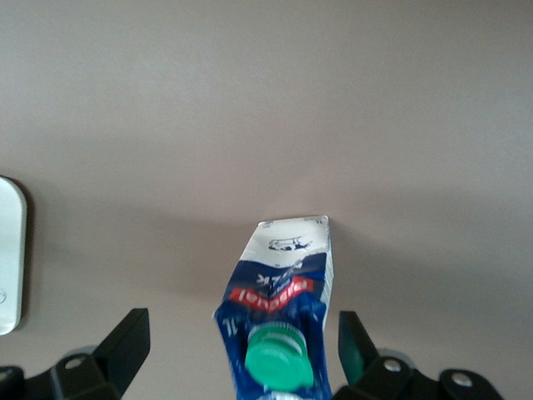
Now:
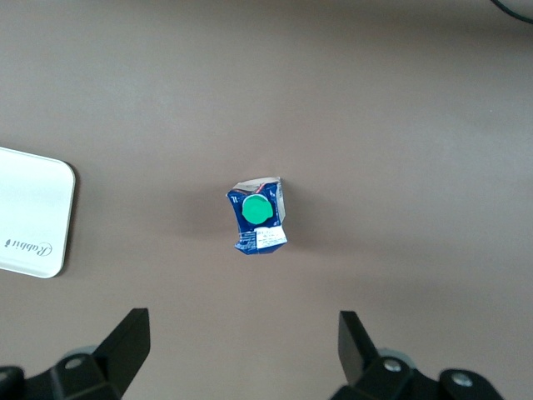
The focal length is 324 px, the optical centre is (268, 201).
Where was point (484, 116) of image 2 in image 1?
out of view
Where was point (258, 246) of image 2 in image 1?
out of view
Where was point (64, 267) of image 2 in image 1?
[22, 320]
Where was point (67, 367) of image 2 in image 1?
on the gripper
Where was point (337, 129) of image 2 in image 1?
[434, 139]
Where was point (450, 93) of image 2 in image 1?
out of view
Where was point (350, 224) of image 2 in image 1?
[441, 296]
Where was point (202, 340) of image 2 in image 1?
out of view
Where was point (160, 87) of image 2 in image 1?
[138, 64]
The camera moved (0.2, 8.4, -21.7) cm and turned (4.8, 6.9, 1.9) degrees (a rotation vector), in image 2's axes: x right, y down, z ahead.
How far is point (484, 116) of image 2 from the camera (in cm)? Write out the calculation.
In image 1: out of view, so can't triangulate
Depth by eye ≈ 53.2 cm
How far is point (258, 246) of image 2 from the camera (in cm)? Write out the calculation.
In image 1: out of view, so can't triangulate
Depth by eye ≈ 38.3 cm
